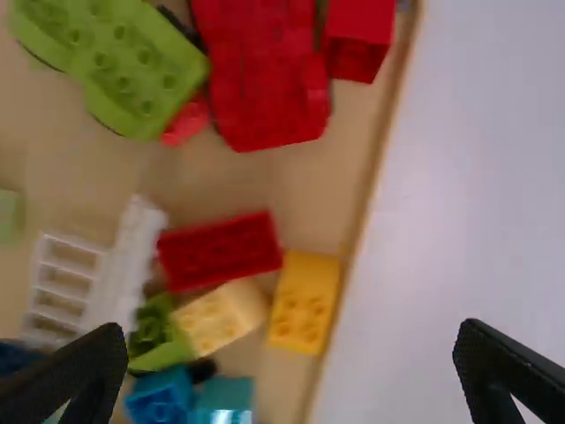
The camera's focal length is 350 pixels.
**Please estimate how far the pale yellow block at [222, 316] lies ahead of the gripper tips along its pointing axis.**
80 millimeters

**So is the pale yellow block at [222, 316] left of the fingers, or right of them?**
left

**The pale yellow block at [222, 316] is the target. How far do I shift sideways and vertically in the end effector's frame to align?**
39 millimeters to the left, 64 millimeters down

